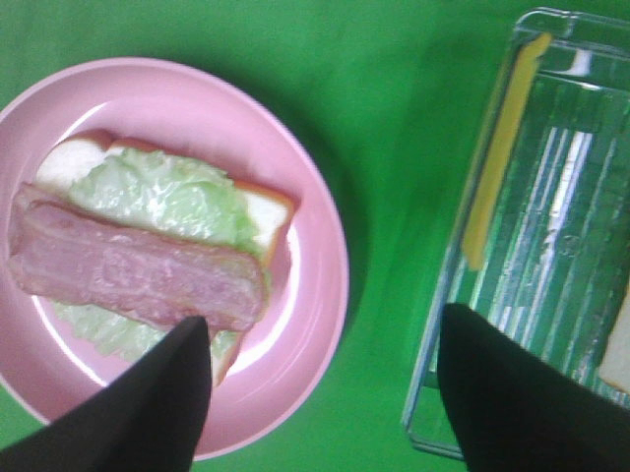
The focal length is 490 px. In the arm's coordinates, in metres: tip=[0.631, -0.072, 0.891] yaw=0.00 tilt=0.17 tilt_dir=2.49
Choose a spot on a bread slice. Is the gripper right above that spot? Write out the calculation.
Bread slice: at (77, 154)
Going straight down, the gripper lands at: (342, 220)
Gap right in the picture ≈ -0.135 m
Gap up in the picture ≈ 0.026 m
Picture right, in the arm's axes = (cos(yaw), sin(yaw)) = (cos(0.00), sin(0.00)) = (1.000, 0.000)
Picture up, in the arm's axes = (-sin(yaw), cos(yaw)) = (0.000, 1.000)
Move = gap right · picture right + gap up · picture up = -0.135 · (1.000, 0.000) + 0.026 · (0.000, 1.000) = (-0.135, 0.026) m
New position = tip + move = (0.631, -0.072) + (-0.135, 0.026) = (0.496, -0.046) m
Distance to move = √((-0.135)² + 0.026²) = 0.137 m
Lined up (within 0.02 m)? 0.137 ≥ 0.02, so no
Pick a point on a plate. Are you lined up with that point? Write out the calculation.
Plate: at (171, 105)
Going straight down, the gripper lands at: (342, 220)
Gap right in the picture ≈ -0.092 m
Gap up in the picture ≈ 0.050 m
Picture right, in the arm's axes = (cos(yaw), sin(yaw)) = (cos(0.00), sin(0.00)) = (1.000, 0.000)
Picture up, in the arm's axes = (-sin(yaw), cos(yaw)) = (0.000, 1.000)
Move = gap right · picture right + gap up · picture up = -0.092 · (1.000, 0.000) + 0.050 · (0.000, 1.000) = (-0.092, 0.050) m
New position = tip + move = (0.631, -0.072) + (-0.092, 0.050) = (0.539, -0.022) m
Distance to move = √((-0.092)² + 0.050²) = 0.105 m
Lined up (within 0.02 m)? 0.105 ≥ 0.02, so no
